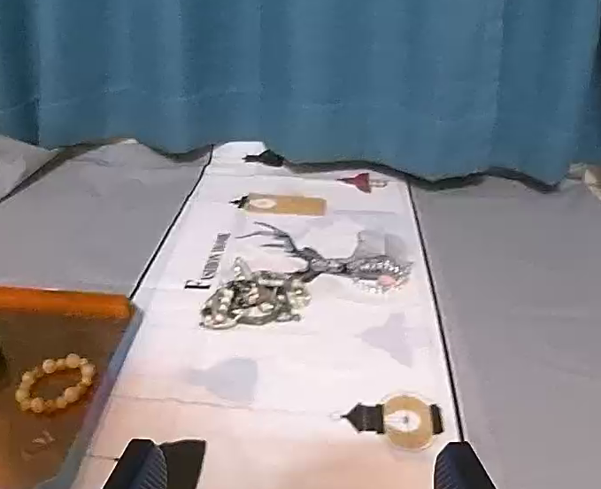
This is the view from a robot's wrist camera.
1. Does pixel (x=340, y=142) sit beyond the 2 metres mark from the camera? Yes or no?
no
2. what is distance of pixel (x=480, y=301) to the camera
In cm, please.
56.8 centimetres
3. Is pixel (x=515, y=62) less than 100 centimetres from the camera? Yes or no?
yes
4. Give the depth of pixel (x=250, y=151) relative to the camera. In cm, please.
93.0 centimetres
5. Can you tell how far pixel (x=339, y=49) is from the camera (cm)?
75.2 centimetres
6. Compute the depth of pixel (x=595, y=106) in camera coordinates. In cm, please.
79.4 centimetres
